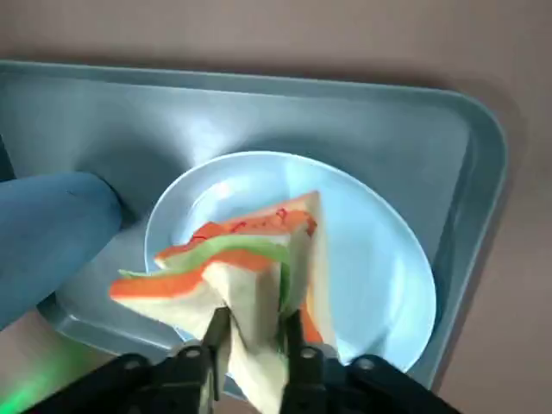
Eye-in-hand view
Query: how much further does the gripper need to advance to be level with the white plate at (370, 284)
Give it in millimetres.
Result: 43 millimetres
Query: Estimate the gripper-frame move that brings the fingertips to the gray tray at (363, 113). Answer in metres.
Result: 0.052 metres to the right, 0.100 metres up and 0.023 metres forward
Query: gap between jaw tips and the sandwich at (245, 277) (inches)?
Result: 1.4 inches
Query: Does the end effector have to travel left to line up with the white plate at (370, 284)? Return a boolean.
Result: false
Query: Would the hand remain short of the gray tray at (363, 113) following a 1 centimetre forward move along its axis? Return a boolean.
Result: true
